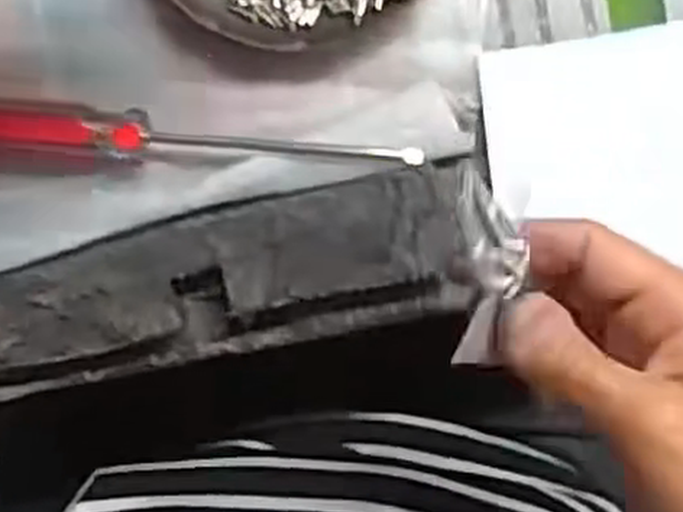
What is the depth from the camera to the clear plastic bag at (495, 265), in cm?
26.6
